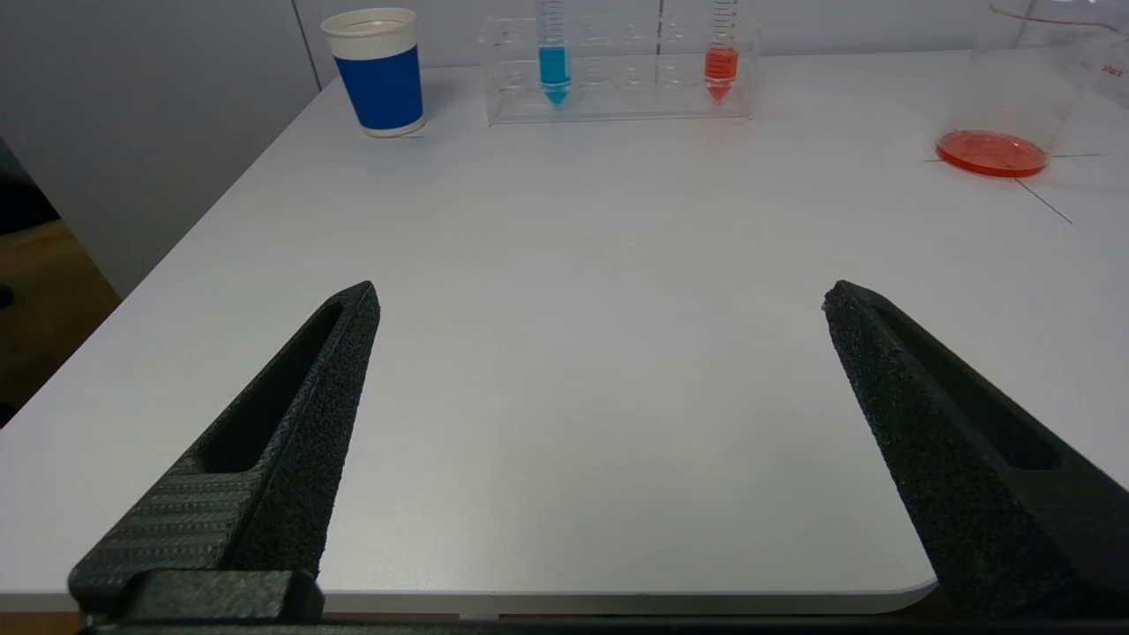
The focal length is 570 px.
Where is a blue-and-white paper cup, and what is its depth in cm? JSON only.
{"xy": [370, 33], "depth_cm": 45.2}
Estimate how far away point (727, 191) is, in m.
0.415
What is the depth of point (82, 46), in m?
0.662
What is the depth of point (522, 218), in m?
0.400
